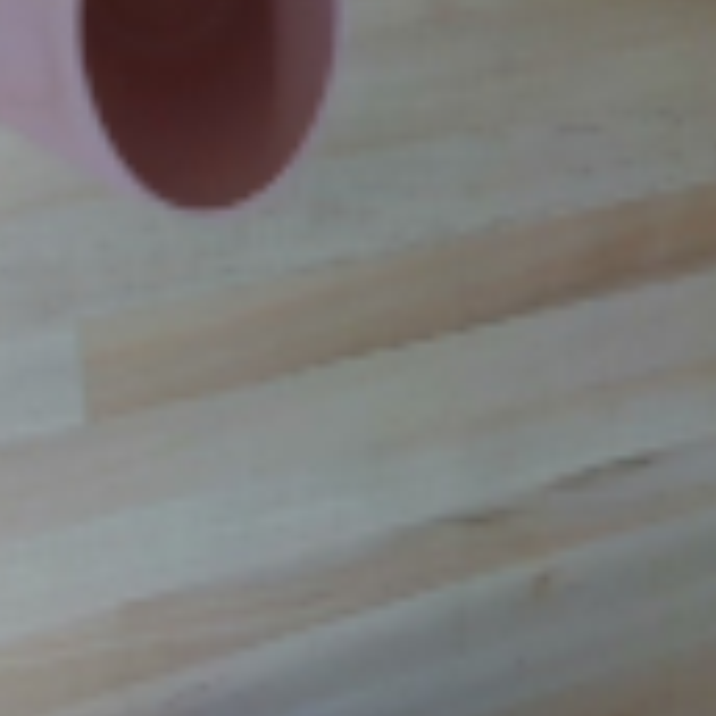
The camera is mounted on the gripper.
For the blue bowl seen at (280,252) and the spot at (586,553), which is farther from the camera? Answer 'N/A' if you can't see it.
N/A
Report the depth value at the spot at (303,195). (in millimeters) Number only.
415
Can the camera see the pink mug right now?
Yes.
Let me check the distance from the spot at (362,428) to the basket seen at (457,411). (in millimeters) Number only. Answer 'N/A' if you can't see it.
N/A
